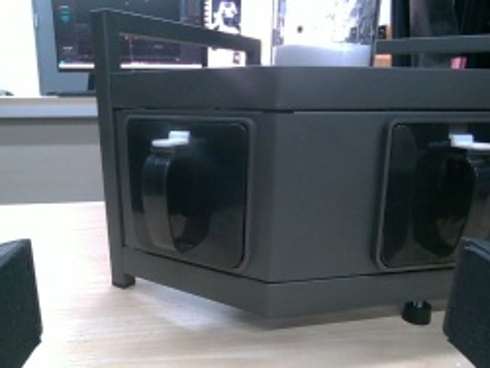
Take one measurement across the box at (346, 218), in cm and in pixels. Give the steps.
Actual size ~ 10.0 cm
Edges: (343, 311), (353, 66)
Size in pixels = sqrt((353 - 343)**2 + (311 - 66)**2) = 245 px
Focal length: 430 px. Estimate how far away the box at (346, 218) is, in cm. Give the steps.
Depth = focal length * actual size / size in pixels = 430 * 10.0 / 245 = 17.6 cm
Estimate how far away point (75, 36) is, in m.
1.743
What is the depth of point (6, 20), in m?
2.989
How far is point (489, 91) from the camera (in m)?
0.172
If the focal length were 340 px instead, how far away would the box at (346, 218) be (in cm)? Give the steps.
Depth = focal length * actual size / size in pixels = 340 * 10.0 / 245 = 13.9 cm
